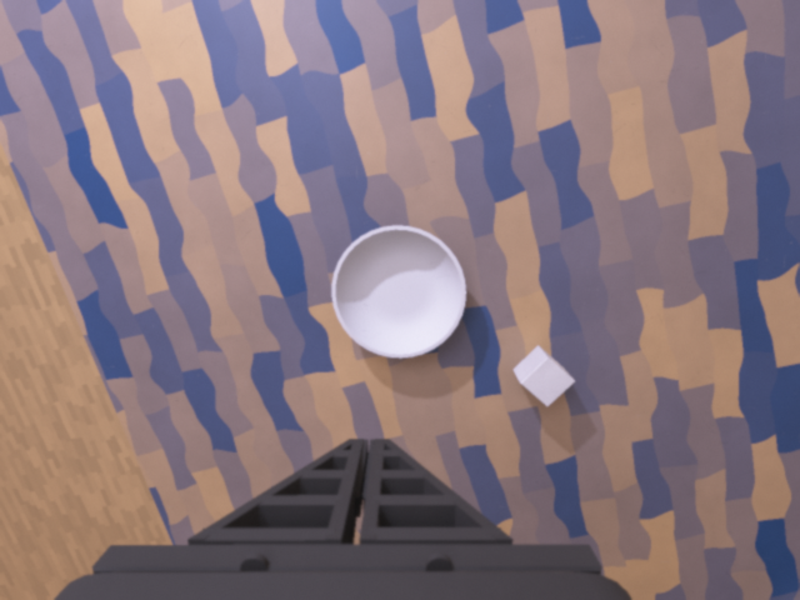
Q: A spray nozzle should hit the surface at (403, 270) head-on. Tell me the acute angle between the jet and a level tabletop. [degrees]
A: 90 degrees
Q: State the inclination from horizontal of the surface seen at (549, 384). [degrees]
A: 0 degrees
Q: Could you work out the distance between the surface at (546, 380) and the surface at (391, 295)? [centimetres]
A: 14.1 centimeters
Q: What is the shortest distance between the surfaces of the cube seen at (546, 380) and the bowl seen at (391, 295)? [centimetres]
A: 6.7 centimeters
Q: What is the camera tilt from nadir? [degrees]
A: 13 degrees
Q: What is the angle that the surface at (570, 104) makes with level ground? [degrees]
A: 0 degrees
